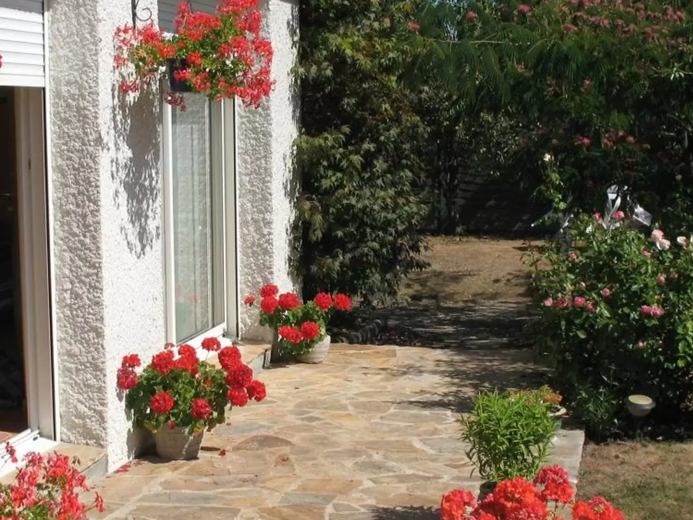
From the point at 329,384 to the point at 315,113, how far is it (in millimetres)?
2938

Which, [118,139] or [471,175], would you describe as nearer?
[118,139]

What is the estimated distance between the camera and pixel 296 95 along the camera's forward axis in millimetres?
11556

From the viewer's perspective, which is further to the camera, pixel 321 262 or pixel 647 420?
pixel 321 262

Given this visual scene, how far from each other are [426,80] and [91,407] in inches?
233

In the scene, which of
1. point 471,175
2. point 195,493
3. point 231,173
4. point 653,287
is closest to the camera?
point 195,493

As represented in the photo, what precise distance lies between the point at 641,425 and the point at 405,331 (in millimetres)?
3975

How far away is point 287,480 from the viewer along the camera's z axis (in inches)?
293

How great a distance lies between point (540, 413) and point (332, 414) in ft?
10.1

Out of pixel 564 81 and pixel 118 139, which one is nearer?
pixel 118 139

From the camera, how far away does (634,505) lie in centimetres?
729

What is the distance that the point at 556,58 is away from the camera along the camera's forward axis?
11.6 meters

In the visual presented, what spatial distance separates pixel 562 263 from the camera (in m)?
9.28

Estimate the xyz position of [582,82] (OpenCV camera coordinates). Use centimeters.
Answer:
(219, -165, 1181)

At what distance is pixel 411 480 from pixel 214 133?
405cm

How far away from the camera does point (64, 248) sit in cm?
728

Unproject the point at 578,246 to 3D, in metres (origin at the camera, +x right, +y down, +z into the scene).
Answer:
(1.71, -0.09, 9.30)

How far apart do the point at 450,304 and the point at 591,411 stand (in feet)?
20.4

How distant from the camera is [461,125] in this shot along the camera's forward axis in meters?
16.5

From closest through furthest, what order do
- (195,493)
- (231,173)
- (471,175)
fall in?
(195,493), (231,173), (471,175)

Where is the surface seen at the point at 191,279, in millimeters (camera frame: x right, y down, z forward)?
(-1220, 155, 9820)

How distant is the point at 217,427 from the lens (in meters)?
8.61

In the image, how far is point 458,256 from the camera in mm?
18971
